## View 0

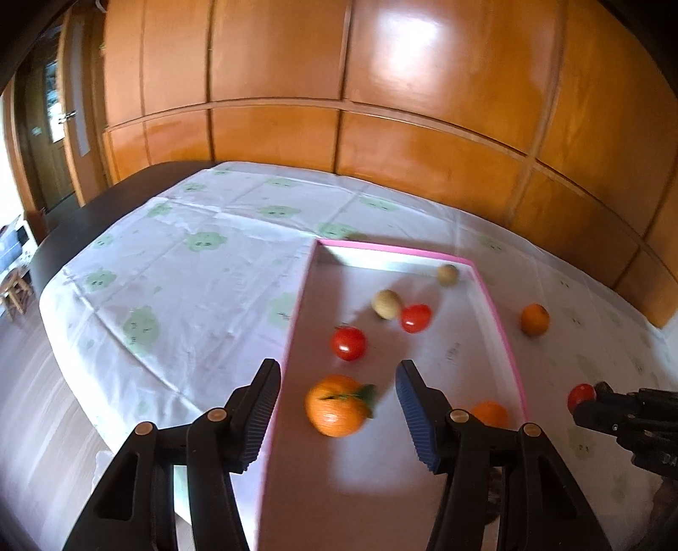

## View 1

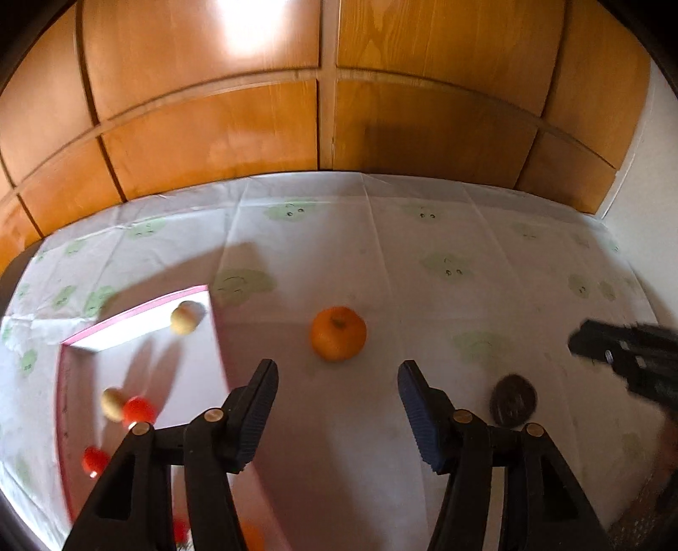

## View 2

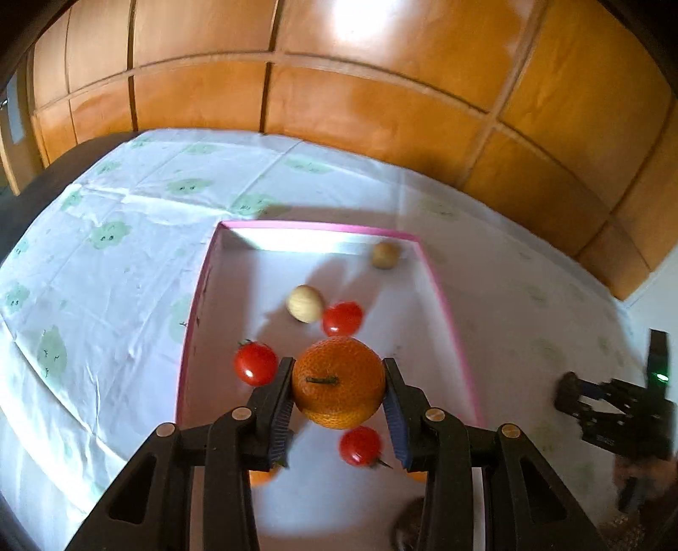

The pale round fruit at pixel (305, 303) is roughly 27 mm across.
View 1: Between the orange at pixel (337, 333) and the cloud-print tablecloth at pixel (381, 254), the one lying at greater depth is the cloud-print tablecloth.
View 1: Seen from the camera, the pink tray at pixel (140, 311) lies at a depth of 172 mm.
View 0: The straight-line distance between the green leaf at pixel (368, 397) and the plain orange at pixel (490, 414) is 91 mm.
